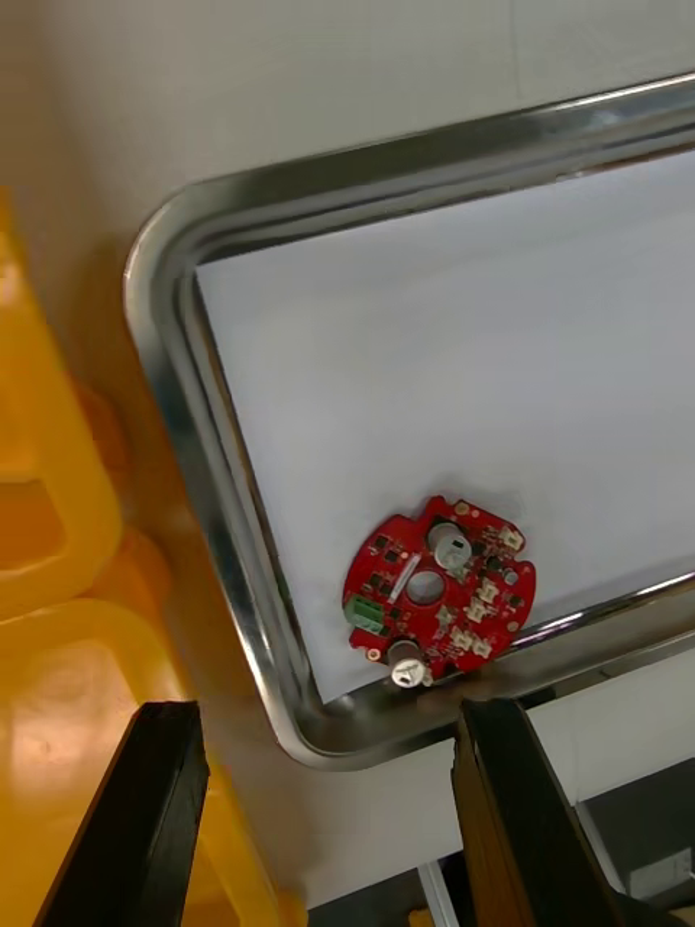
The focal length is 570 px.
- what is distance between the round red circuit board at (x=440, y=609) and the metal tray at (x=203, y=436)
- roughly 144 mm
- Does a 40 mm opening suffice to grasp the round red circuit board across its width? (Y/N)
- N
